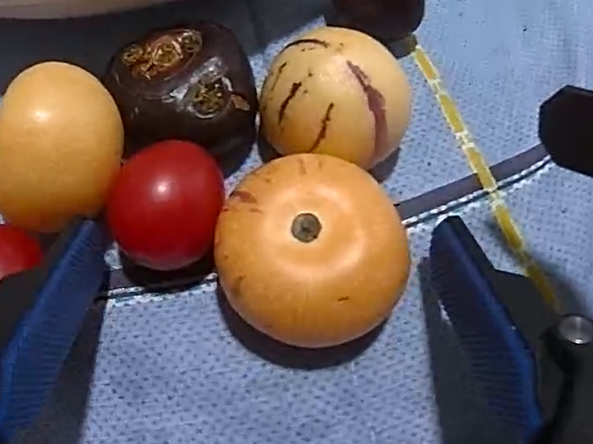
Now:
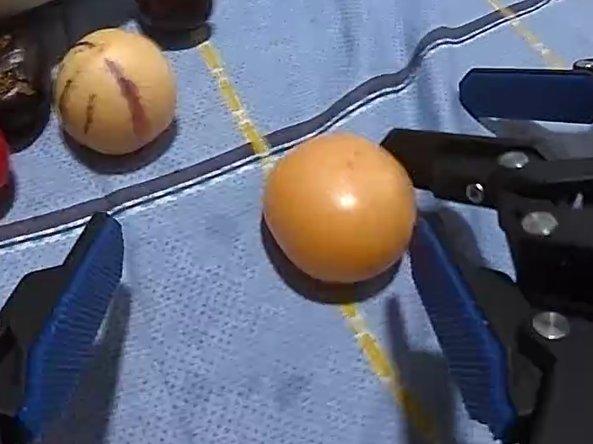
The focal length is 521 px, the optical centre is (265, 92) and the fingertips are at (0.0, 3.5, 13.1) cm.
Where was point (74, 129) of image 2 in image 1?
[294, 143]
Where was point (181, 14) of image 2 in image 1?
[395, 14]
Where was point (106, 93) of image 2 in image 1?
[347, 102]
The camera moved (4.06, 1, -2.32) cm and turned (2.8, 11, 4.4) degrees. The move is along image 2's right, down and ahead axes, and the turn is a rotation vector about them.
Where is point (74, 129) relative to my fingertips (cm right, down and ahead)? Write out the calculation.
Same point in image 1: (294, 143)
Lens distortion: small
With the camera's turn undone = (294, 143) rotated by (-2.8, -11, -4.4) degrees = (198, 171)
Parallax in x = 198 − 74 = 124 px
Pixels from centre = 198 − 265 = -67 px
Depth = (focal length × move right − pixels from centre × move ahead) / parallax = (521 × 4.06 − (-67) × (-2.32)) / 124 = (2115.26 − 155.44) / 124 = 1959.82 / 124 = 15.8 cm
Right of the camera ≈ -6.1 cm
Down from the camera ≈ 1.2 cm
Offset = (right, down, depth) − fingertips = (-6.1, 1.2, 15.8) − (0.0, 3.5, 13.1) = (-6.1, -2.3, 2.7) cm
Between the fingers? no
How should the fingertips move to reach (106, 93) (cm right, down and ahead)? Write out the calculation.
Same point in image 1: (347, 102)
Lens distortion: small
With the camera's turn undone = (347, 102) rotated by (-2.8, -11, -4.4) degrees = (248, 125)
Parallax in x = 248 − 106 = 142 px
Pixels from centre = 248 − 265 = -17 px
Depth = (focal length × move right − pixels from centre × move ahead) / parallax = (521 × 4.06 − (-17) × (-2.32)) / 142 = (2115.26 − 39.44) / 142 = 2075.82 / 142 = 14.6 cm
Right of the camera = (x − centre x) × depth / focal length = (106 − 265) × 14.6 / 521 = -4.5 cm
Down from the camera = (y − centre y) × depth / focal length = (93 − 92) × 14.6 / 521 = 0.0 cm
Offset = (right, down, depth) − fingertips = (-4.5, 0.0, 14.6) − (0.0, 3.5, 13.1) = (-4.5, -3.5, 1.5) cm
Between the fingers? no
